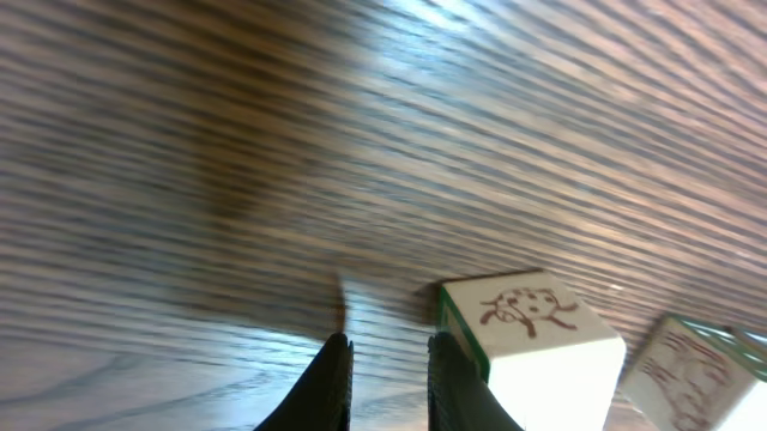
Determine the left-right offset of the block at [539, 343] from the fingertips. 0.033 m to the right.
